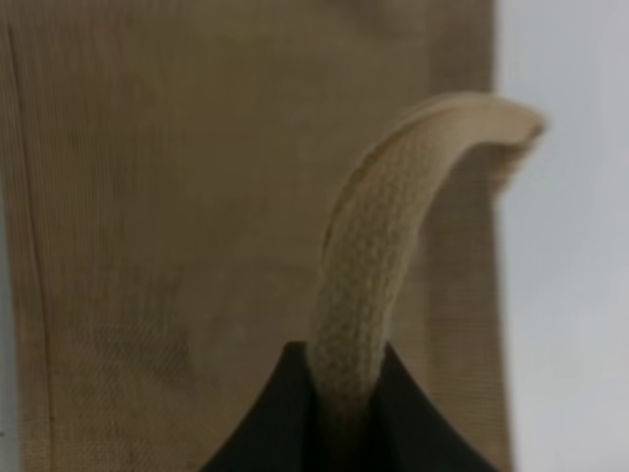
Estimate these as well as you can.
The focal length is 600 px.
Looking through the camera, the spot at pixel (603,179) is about 33.8 centimeters away.
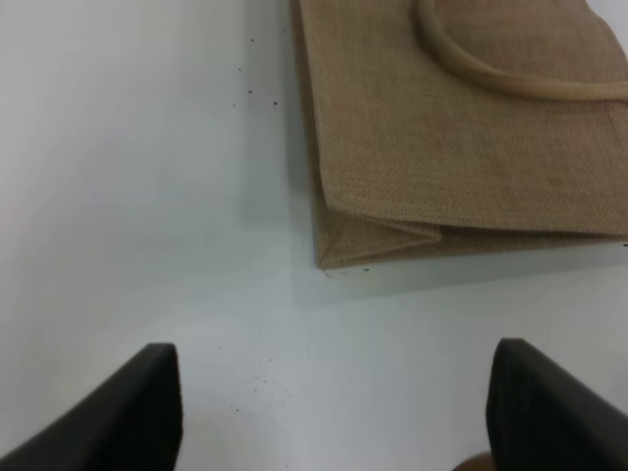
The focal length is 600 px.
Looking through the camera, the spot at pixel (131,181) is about 42.2 centimeters away.
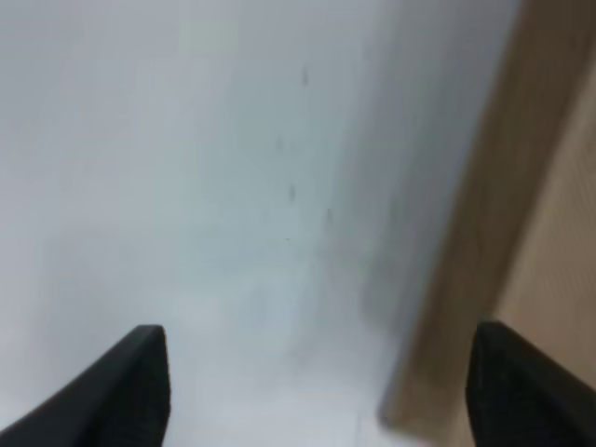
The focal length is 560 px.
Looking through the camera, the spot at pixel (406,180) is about 28.5 centimeters away.
